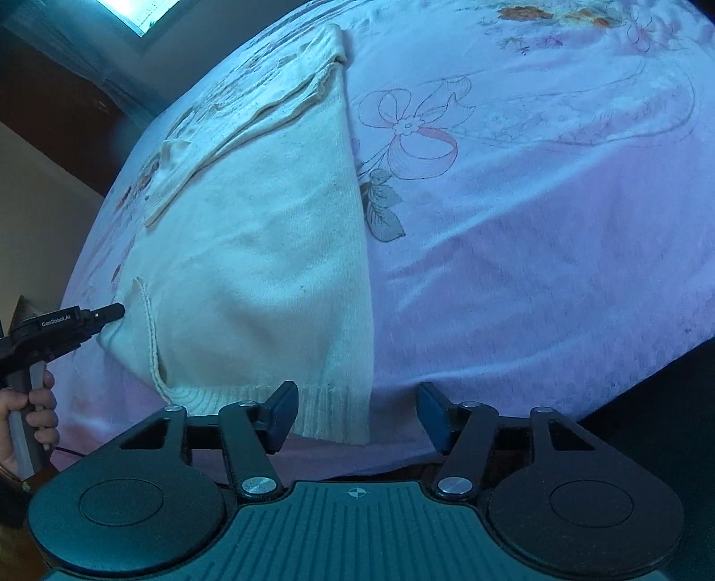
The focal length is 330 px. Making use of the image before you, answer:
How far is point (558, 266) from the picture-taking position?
0.132 meters

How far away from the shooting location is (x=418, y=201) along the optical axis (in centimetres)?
17.9

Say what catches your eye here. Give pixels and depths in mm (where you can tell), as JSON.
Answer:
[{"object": "sweater", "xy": [268, 250], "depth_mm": 229}, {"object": "window", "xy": [130, 14]}]

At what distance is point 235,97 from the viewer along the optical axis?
1.626 ft

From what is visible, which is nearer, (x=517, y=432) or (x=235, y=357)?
(x=517, y=432)

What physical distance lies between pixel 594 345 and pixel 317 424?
0.463 feet

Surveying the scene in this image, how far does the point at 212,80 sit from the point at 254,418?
46.38 inches

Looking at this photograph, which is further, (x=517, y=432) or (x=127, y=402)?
(x=127, y=402)

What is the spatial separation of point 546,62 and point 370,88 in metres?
0.159

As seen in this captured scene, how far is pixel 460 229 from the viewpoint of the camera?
158 millimetres

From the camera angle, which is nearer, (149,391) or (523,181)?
(523,181)

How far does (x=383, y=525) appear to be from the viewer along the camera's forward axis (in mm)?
47

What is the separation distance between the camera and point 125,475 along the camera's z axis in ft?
0.163

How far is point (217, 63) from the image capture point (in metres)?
1.511

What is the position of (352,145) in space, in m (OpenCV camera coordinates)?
(-0.003, -0.124, 0.233)

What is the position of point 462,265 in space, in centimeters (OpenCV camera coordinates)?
(5.1, -2.1, 15.4)

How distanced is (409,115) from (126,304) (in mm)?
368

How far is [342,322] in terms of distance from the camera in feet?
0.574
